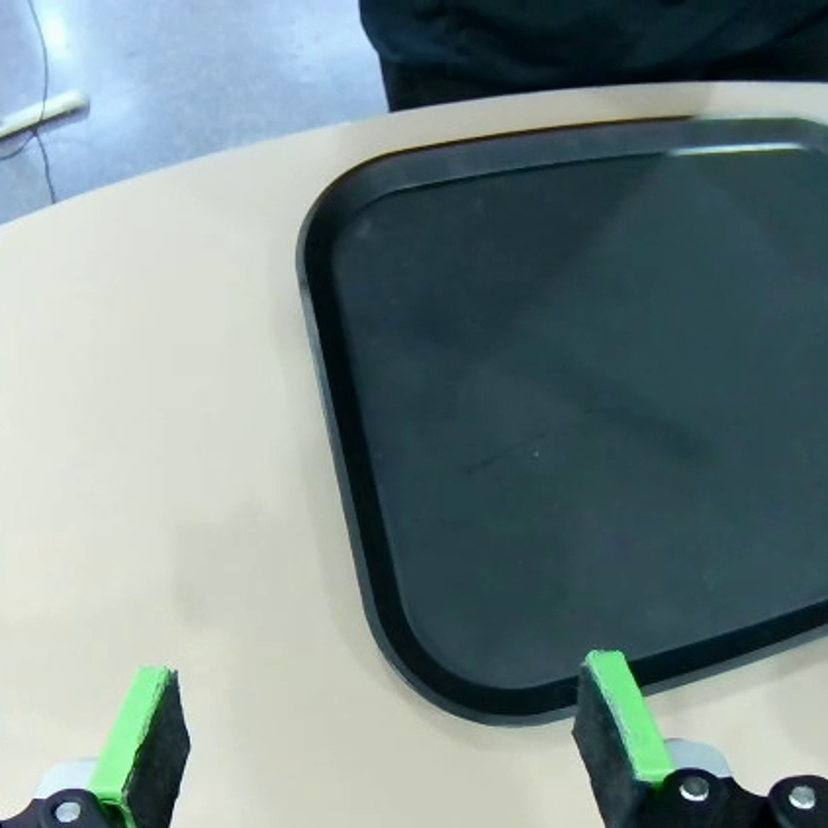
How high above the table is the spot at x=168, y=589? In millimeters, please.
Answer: 0
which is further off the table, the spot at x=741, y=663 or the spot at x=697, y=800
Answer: spot at x=697, y=800
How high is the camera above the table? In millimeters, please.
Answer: 286
